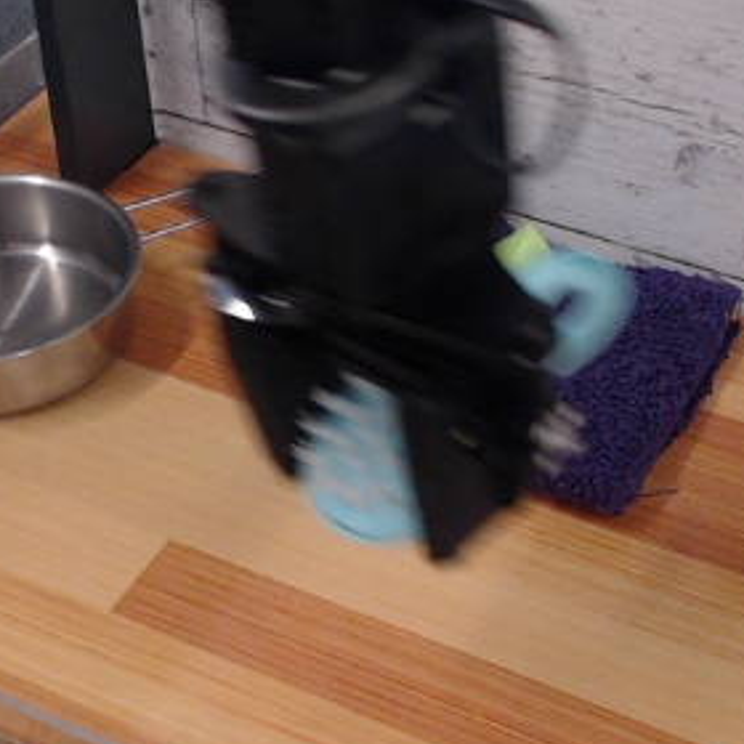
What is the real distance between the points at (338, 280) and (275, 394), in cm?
5.2
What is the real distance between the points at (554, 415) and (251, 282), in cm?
7.9
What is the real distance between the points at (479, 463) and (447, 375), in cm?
2.0
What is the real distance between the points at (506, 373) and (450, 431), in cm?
1.7
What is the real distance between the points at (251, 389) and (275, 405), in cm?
0.7
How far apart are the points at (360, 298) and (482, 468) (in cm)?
5.1
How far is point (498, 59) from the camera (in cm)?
31.8
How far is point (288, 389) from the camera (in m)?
0.37
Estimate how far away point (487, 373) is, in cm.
32.0
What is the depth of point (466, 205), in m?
0.33
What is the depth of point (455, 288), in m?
0.32
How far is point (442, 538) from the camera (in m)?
0.35
